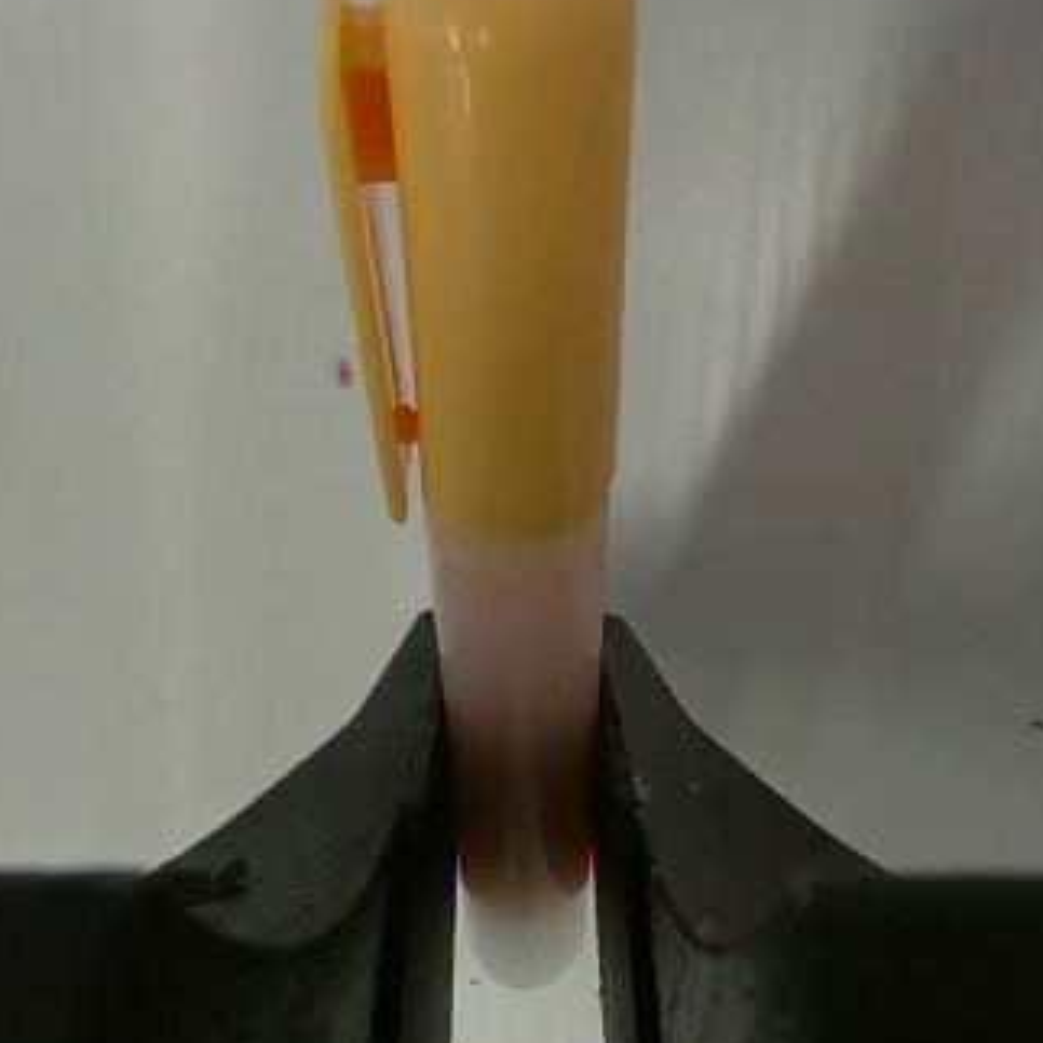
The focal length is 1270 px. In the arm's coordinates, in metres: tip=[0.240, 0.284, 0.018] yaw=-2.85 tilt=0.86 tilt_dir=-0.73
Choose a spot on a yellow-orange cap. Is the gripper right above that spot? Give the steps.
Yellow-orange cap: at (477, 92)
Going straight down, the gripper lands at: (571, 623)
Gap right in the picture: about 0.034 m (measured parallel to the ground, though from here the point appears left of the landing spot)
Gap up in the picture: about 0.054 m
Picture right, in the arm's axes = (cos(yaw), sin(yaw)) = (cos(-2.85), sin(-2.85)) = (-0.958, -0.287)
Picture up, in the arm's axes = (-sin(yaw), cos(yaw)) = (0.287, -0.958)
Move = gap right * picture right + gap up * picture up = 0.034 * (-0.958, -0.287) + 0.054 * (0.287, -0.958) = (-0.017, -0.061) m
Goal = tip + move = (0.240, 0.284) + (-0.017, -0.061) = (0.223, 0.223) m
Length of the move = sqrt((-0.017)^2 + (-0.061)^2) = 0.063 m
Lined up (within 0.02 m)? 0.063 >= 0.02, so no
